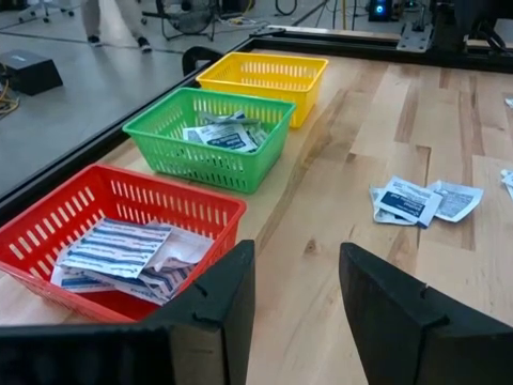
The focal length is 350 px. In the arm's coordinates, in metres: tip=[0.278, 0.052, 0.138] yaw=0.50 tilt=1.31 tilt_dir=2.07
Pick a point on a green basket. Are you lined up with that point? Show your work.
Green basket: pixel (234, 170)
Spot straight below the gripper: below the picture
Gap right in the picture ~ -0.044 m
Gap up in the picture ~ 0.203 m
Picture right, in the arm's axes = (cos(yaw), sin(yaw)) = (cos(0.50), sin(0.50)) = (0.878, 0.479)
Picture up, in the arm's axes = (-sin(yaw), cos(yaw)) = (-0.479, 0.878)
Move = gap right * picture right + gap up * picture up = -0.044 * (0.878, 0.479) + 0.203 * (-0.479, 0.878) = (-0.136, 0.157) m
Goal = tip + move = (0.278, 0.052) + (-0.136, 0.157) = (0.142, 0.209) m
Distance to move = sqrt((-0.136)**2 + 0.157**2) = 0.208 m
Lined up (within 0.02 m)? 0.208 >= 0.02, so no
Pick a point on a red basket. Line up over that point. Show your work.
Red basket: pixel (112, 193)
Spot straight below the gripper: below the picture
Gap right in the picture ~ -0.150 m
Gap up in the picture ~ 0.171 m
Picture right, in the arm's axes = (cos(yaw), sin(yaw)) = (cos(0.50), sin(0.50)) = (0.878, 0.479)
Picture up, in the arm's axes = (-sin(yaw), cos(yaw)) = (-0.479, 0.878)
Move = gap right * picture right + gap up * picture up = -0.150 * (0.878, 0.479) + 0.171 * (-0.479, 0.878) = (-0.214, 0.078) m
Goal = tip + move = (0.278, 0.052) + (-0.214, 0.078) = (0.064, 0.130) m
Distance to move = sqrt((-0.214)**2 + 0.078**2) = 0.228 m
Lined up to begin with (within 0.02 m)? 0.228 >= 0.02, so no
